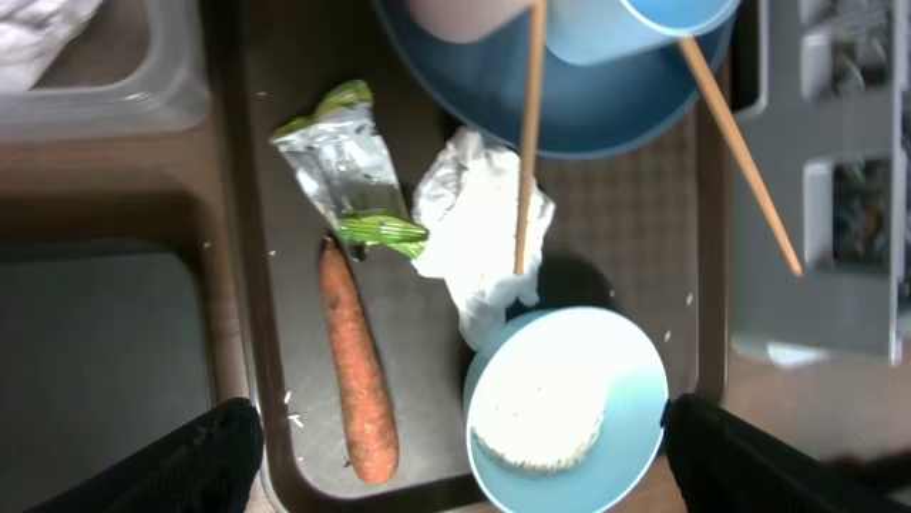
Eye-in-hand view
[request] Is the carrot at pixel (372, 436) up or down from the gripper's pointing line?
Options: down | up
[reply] down
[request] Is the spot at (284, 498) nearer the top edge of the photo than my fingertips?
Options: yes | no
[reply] no
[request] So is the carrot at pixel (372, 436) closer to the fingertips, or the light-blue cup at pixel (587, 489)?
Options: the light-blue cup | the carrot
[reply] the carrot
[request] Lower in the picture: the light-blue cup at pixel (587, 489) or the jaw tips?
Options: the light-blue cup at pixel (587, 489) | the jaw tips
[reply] the light-blue cup at pixel (587, 489)
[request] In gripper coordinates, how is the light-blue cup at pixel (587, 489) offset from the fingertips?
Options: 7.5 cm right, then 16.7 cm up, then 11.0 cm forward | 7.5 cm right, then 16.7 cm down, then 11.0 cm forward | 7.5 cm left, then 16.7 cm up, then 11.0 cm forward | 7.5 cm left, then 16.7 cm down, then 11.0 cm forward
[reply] 7.5 cm right, then 16.7 cm down, then 11.0 cm forward
